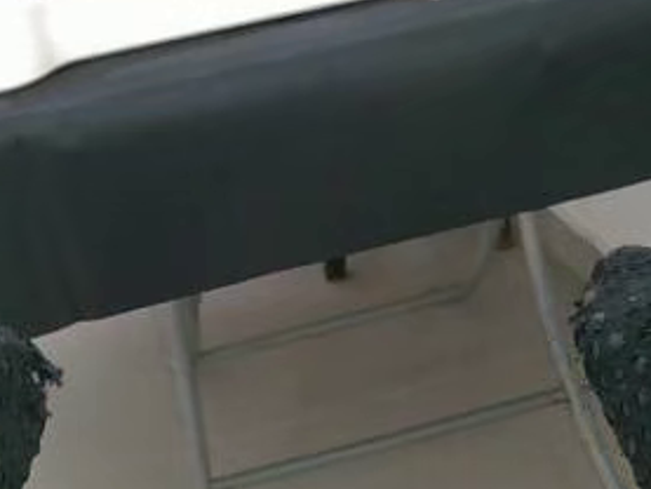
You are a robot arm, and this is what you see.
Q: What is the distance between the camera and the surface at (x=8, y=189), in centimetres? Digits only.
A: 37.0
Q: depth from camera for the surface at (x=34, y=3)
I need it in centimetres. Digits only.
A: 38.9
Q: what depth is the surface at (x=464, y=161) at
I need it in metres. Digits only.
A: 0.399
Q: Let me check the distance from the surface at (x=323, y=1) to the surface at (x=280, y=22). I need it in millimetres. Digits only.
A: 20
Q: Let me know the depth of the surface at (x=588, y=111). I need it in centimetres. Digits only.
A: 40.4
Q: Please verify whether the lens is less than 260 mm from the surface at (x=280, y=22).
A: No
